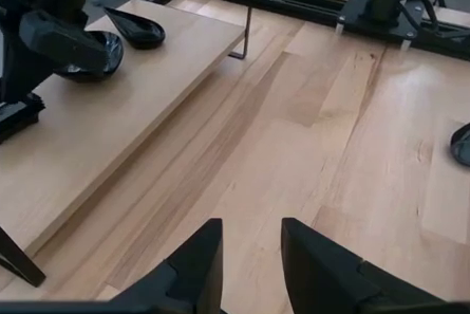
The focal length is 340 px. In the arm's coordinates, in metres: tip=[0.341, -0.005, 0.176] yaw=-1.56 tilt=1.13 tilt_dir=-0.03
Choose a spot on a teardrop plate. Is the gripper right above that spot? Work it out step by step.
Teardrop plate: at (136, 28)
Going straight down, the gripper lands: below the image
Offset right in the image ≈ -0.112 m
Offset up in the image ≈ 0.370 m
Image right, in the arm's axes = (cos(yaw), sin(yaw)) = (cos(-1.56), sin(-1.56)) = (0.011, -1.000)
Image up, in the arm's axes = (-sin(yaw), cos(yaw)) = (1.000, 0.011)
Move = offset right × image right + offset up × image up = -0.112 × (0.011, -1.000) + 0.370 × (1.000, 0.011) = (0.369, 0.116) m
New position = tip + move = (0.341, -0.005) + (0.369, 0.116) = (0.710, 0.111) m
Distance to move = √(0.369² + 0.116²) = 0.387 m
Lined up (within 0.02 m)? 0.387 ≥ 0.02, so no
